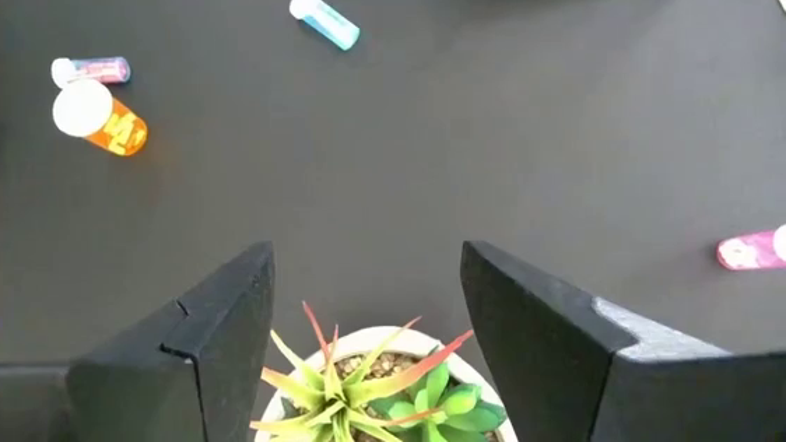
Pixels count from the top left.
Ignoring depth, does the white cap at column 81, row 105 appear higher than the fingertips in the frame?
Yes.
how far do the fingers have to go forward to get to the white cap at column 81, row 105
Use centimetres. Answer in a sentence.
The axial distance from the jaws to the white cap at column 81, row 105 is 25.9 cm.
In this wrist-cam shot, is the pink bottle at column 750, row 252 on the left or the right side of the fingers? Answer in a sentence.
Horizontally, the pink bottle at column 750, row 252 is offset from the gripper to the right.
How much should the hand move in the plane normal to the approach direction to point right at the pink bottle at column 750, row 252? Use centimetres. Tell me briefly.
Move 26.9 cm right and 9.3 cm down.
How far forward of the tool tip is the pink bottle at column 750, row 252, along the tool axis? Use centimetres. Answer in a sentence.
The forward distance from the fingertips along the gripper's pointing direction to the pink bottle at column 750, row 252 is 17.3 cm.
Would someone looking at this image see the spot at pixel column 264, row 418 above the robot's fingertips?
No.
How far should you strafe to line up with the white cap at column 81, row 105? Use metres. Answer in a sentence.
The lateral offset of the white cap at column 81, row 105 from the gripper fingertips is 0.213 m left.
